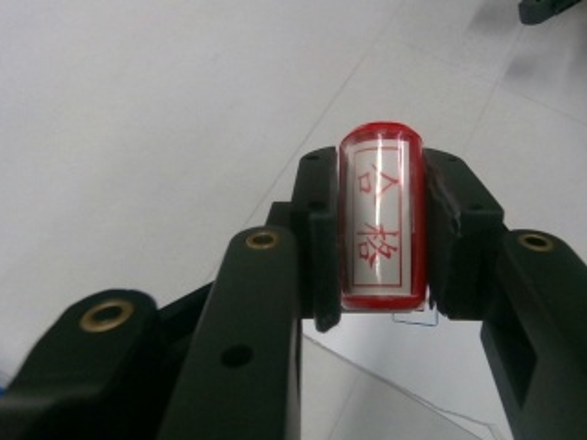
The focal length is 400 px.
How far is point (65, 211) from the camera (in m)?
0.218
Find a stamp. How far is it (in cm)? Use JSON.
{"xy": [380, 220], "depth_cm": 9.9}
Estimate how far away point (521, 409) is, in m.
0.069
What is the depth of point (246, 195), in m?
0.231
